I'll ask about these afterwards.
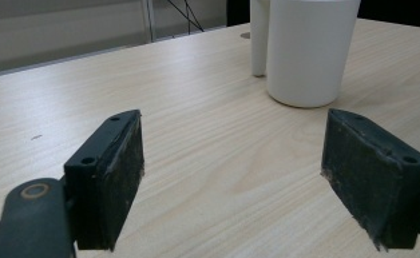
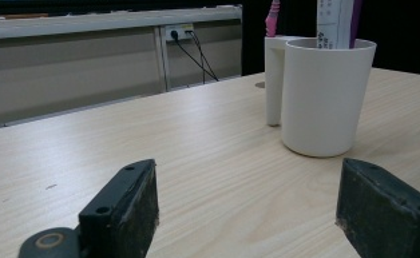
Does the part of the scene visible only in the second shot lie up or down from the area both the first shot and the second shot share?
up
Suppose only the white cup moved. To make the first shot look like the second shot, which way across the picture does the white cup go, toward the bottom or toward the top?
toward the bottom
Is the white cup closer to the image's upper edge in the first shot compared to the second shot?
yes
